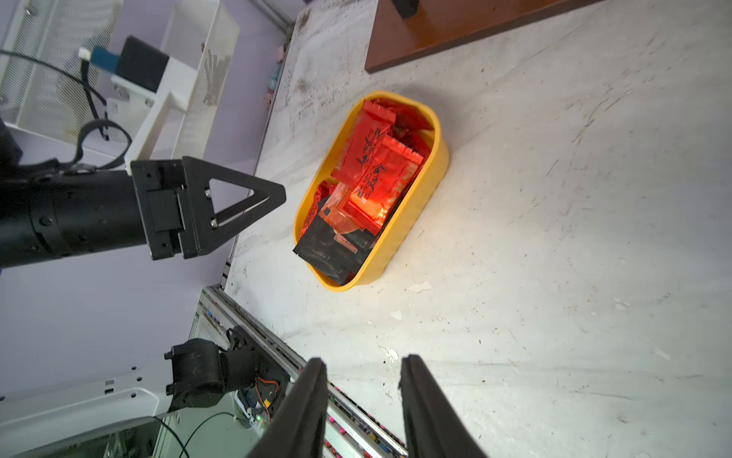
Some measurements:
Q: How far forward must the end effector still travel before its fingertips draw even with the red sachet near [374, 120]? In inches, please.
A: 11.5 inches.
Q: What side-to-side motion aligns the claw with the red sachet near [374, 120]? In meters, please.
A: Right: 0.015 meters.
